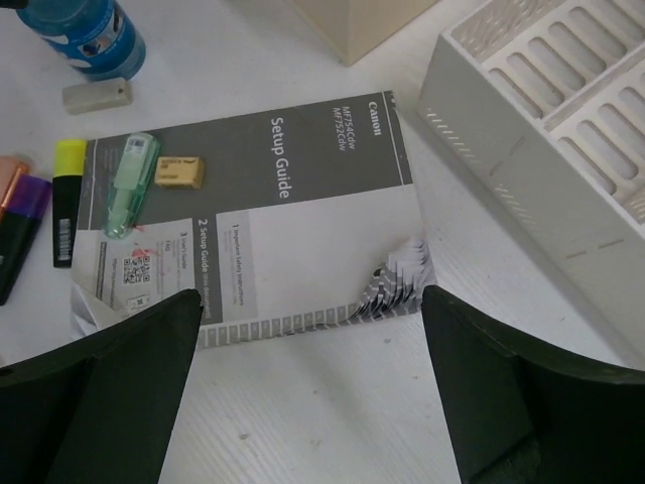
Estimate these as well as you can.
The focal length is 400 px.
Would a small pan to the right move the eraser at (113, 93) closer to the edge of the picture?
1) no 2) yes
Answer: 2
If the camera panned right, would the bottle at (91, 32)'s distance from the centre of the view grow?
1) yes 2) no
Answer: 1
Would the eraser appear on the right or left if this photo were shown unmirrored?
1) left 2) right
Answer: 1
